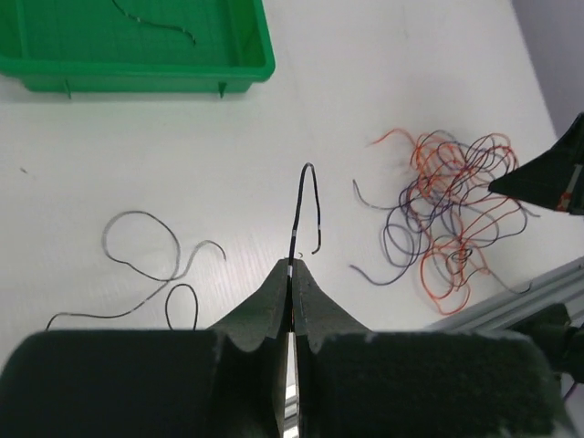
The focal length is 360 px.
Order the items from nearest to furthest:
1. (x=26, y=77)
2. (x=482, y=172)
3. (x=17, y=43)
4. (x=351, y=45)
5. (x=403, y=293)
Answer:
(x=26, y=77)
(x=17, y=43)
(x=403, y=293)
(x=351, y=45)
(x=482, y=172)

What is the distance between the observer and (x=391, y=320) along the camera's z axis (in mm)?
439

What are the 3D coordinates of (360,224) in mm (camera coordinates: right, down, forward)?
(99, -3, 444)

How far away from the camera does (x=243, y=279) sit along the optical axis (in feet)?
1.26

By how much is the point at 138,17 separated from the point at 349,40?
27.3cm

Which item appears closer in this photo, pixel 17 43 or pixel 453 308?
pixel 17 43

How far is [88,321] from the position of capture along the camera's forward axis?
33.1 centimetres

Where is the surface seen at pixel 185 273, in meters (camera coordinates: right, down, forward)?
(-0.097, 0.046, 0.365)

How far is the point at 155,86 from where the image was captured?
36.1 centimetres

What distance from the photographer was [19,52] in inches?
13.18

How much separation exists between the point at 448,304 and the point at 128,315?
394 mm

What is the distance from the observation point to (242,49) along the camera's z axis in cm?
41.2

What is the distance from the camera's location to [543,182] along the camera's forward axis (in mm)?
371

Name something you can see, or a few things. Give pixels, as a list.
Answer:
- black cable [299, 197]

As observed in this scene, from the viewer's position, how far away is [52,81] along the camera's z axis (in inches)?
12.54

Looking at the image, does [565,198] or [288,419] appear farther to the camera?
[565,198]

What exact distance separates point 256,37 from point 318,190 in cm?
18.1

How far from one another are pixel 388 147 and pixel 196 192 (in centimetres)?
26.6
